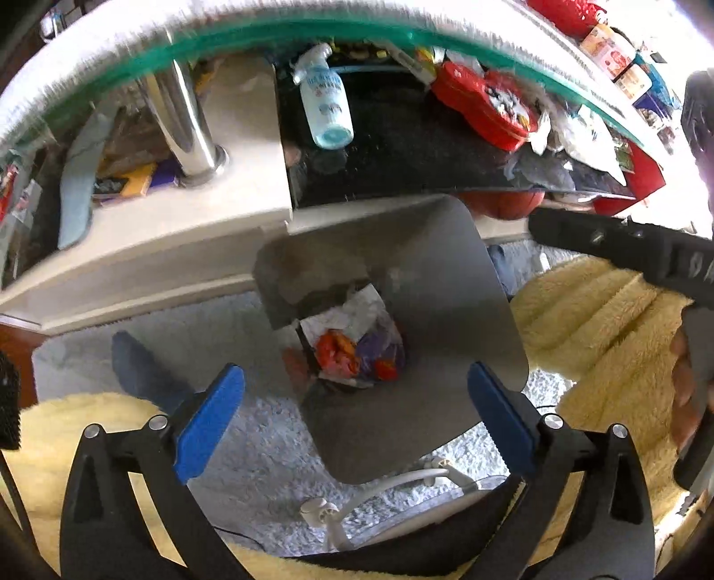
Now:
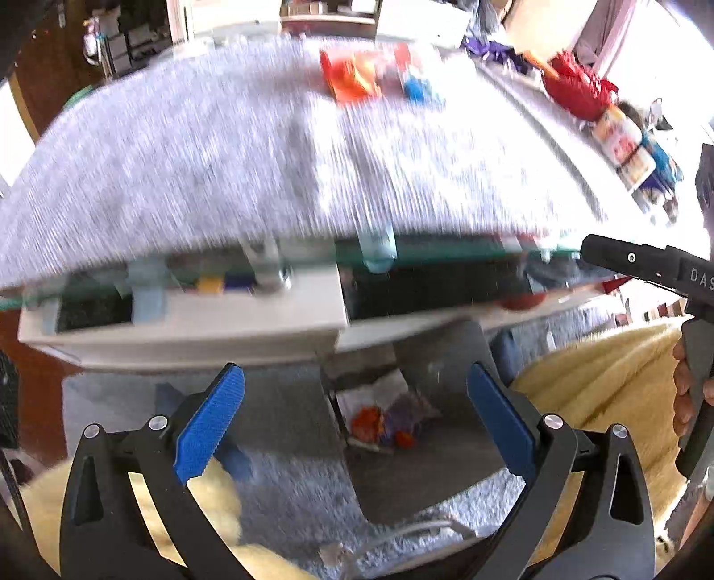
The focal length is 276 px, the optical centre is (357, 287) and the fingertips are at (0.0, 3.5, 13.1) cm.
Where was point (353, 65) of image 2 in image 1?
out of view
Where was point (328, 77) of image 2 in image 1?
out of view
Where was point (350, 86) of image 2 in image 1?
out of view
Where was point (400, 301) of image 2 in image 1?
[359, 184]
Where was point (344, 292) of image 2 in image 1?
[289, 173]
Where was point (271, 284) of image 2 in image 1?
[201, 174]
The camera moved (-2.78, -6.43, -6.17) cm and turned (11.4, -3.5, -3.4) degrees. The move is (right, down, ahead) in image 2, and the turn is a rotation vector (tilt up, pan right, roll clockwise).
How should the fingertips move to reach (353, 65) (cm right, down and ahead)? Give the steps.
Match in image 1: out of view, so can't triangulate
Depth by eye ≈ 18.4 cm
Right of the camera ≈ -0.4 cm
Down from the camera ≈ -19.5 cm
From the fingertips = (right, down, depth) - fingertips = (-0.4, -19.5, 18.4) - (0.0, 3.5, 13.1) = (-0.4, -23.0, 5.3) cm
Between the fingers? no
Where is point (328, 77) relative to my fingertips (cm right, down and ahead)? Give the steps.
Match in image 1: out of view, so can't triangulate
Depth by eye ≈ 20.0 cm
Right of the camera ≈ -2.7 cm
Down from the camera ≈ -19.4 cm
From the fingertips = (right, down, depth) - fingertips = (-2.7, -19.4, 20.0) - (0.0, 3.5, 13.1) = (-2.7, -22.9, 6.9) cm
Between the fingers? no
